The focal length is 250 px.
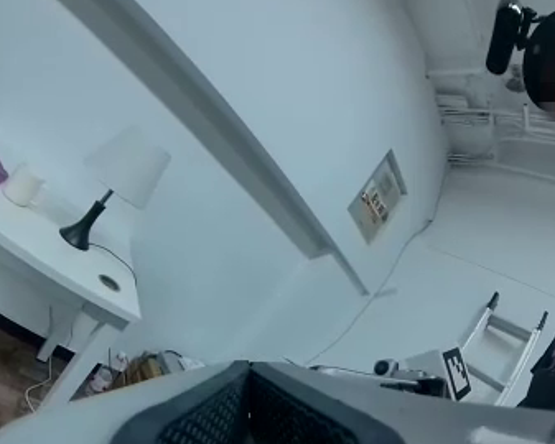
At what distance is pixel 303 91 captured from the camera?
1117 millimetres

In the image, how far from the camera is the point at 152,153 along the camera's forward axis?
58.7 cm

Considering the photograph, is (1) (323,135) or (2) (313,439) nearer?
(2) (313,439)

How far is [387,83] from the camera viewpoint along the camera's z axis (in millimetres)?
1449

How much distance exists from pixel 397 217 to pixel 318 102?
1.090 meters

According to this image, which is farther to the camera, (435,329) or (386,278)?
(386,278)

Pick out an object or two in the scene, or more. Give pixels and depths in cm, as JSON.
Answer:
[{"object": "cup", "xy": [22, 189], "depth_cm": 41.4}]

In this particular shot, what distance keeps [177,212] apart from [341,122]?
957mm

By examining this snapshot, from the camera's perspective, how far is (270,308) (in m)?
1.480

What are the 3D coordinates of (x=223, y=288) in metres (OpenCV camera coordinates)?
(-0.286, 0.357, 1.274)

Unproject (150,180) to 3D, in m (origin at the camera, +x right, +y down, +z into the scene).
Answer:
(-0.329, -0.115, 0.599)

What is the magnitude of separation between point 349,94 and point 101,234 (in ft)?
4.477

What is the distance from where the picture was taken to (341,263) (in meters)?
1.656

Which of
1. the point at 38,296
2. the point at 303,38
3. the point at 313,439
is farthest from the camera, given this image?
the point at 303,38

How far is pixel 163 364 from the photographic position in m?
1.011

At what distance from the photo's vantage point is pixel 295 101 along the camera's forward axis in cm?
110.2

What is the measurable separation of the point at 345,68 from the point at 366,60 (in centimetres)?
21.0

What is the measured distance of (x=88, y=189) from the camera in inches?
32.16
